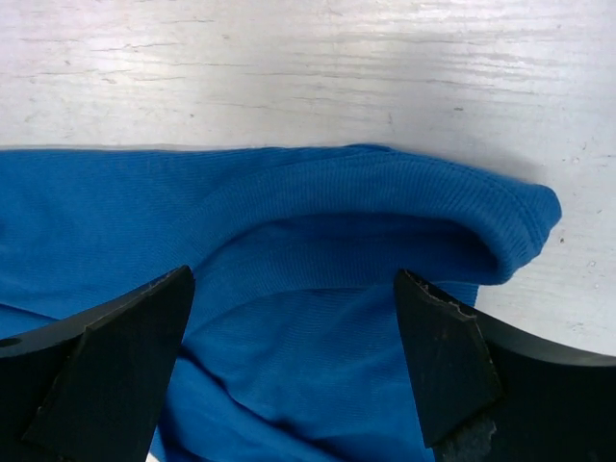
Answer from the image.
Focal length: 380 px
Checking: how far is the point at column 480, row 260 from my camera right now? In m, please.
0.144 m.

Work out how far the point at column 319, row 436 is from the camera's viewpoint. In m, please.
0.220 m.

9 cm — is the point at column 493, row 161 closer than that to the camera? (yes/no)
No.

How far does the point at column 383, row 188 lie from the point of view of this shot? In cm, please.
14.1 cm.

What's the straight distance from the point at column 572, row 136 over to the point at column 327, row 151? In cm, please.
9.3 cm.

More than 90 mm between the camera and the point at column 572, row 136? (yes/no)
Yes.

